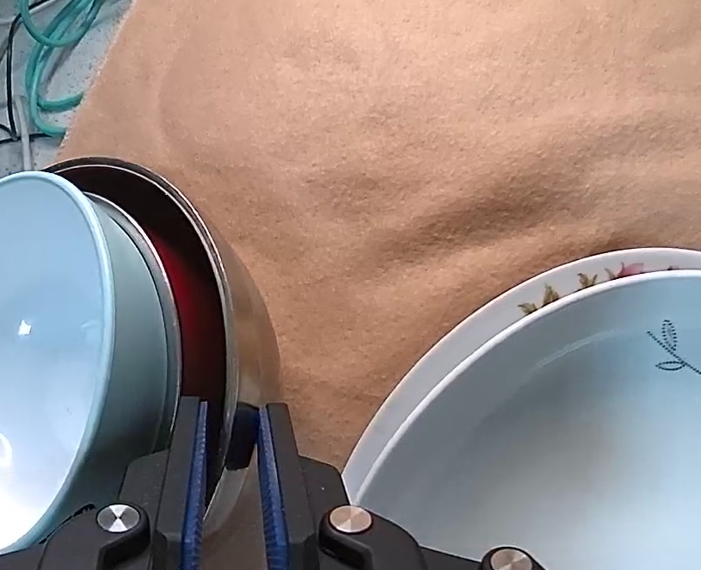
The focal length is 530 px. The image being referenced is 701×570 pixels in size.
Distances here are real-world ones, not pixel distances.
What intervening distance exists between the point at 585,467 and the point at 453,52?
0.17 m

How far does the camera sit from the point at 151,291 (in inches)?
4.58

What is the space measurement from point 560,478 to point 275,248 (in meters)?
0.14

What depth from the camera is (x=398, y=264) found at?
19.5 centimetres

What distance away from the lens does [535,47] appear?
199 millimetres

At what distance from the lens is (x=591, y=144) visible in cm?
18.2

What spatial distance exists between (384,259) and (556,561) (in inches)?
4.88

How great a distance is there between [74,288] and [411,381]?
104 millimetres

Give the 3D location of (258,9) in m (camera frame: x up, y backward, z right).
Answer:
(0.145, -0.251, -0.042)

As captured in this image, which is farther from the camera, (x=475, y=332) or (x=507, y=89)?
(x=507, y=89)

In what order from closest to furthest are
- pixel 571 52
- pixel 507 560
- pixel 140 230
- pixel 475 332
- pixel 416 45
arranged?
pixel 507 560 → pixel 140 230 → pixel 475 332 → pixel 571 52 → pixel 416 45

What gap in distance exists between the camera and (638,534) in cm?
14.2

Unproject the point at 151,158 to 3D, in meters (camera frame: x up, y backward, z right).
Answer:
(0.063, -0.245, -0.097)

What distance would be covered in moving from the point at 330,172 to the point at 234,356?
11.5 cm

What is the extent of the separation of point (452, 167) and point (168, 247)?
0.374 ft

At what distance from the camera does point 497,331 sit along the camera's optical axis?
0.15 meters

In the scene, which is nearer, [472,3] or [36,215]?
[36,215]

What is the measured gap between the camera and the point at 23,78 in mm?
366

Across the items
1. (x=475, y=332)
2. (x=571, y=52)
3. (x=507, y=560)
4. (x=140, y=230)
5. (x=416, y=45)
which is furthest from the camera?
(x=416, y=45)

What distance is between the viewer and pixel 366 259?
7.85 inches

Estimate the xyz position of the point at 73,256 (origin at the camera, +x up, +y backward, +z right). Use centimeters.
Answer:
(0.8, -13.5, -7.8)

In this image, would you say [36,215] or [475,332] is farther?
[475,332]

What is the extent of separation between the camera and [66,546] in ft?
0.21
